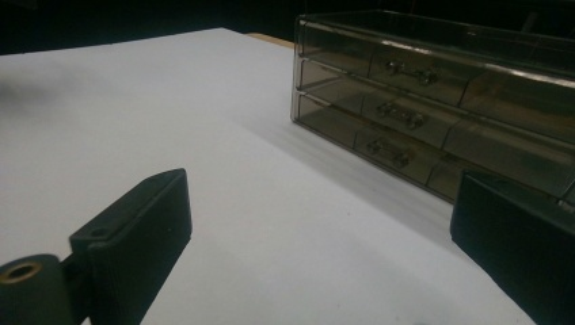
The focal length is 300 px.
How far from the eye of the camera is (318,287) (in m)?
0.161

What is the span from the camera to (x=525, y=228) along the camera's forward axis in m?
0.069

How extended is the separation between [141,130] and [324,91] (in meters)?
0.183

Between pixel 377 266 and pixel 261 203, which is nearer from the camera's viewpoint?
pixel 377 266

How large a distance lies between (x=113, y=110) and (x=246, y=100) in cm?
14.8

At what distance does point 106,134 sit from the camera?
281mm

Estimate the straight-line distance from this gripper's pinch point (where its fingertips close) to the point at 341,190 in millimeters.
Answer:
122

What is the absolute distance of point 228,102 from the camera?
35.6cm

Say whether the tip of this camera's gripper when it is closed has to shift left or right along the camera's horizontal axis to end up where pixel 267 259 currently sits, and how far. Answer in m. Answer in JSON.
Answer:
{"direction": "left", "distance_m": 0.020}

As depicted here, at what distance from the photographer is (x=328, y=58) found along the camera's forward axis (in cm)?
25.5

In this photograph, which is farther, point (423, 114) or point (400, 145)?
point (400, 145)

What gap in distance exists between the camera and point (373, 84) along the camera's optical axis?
23.1 cm

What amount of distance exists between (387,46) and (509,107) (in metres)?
0.088

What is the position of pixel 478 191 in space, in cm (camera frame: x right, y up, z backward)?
(5.3, -0.8, -8.1)

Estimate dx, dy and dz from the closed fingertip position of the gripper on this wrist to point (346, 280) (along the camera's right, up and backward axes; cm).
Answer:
(2.4, -6.0, -5.3)

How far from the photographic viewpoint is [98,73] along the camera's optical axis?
0.414 metres

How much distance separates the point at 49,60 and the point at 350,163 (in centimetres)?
48.3

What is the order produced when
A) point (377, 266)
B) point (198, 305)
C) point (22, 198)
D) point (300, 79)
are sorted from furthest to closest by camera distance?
point (300, 79)
point (22, 198)
point (377, 266)
point (198, 305)

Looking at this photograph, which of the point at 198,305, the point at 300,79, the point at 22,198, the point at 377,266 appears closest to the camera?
the point at 198,305

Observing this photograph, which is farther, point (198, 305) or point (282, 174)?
point (282, 174)

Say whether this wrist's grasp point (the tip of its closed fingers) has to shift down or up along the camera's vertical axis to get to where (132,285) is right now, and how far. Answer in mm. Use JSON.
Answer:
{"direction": "down", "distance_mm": 19}

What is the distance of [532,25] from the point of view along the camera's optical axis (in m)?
1.226

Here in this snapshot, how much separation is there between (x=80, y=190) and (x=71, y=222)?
3.4cm

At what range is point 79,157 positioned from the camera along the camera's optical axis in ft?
0.815

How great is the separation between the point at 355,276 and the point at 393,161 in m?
0.109

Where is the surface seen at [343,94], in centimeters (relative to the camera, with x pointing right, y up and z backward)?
(4.9, 5.9, -25.6)

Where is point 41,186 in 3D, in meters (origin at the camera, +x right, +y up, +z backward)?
(-0.182, -0.018, -0.216)
